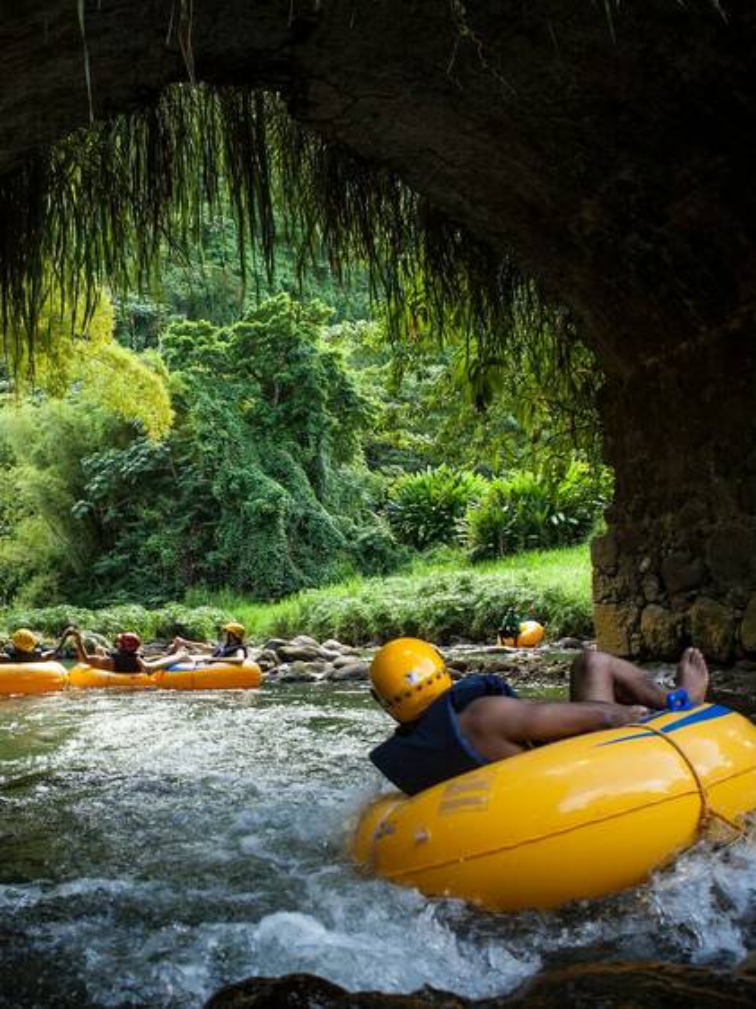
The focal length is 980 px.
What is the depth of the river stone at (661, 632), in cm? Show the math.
Opposite edges: (663, 606), (664, 660)
Physical size ≈ 35.9 cm
Size in the image = √((664 - 663)² + (660 - 606)²) = 54 px
Depth = focal length × physical size / size in the image = 980 × 35.9 / 54 = 651.5 cm
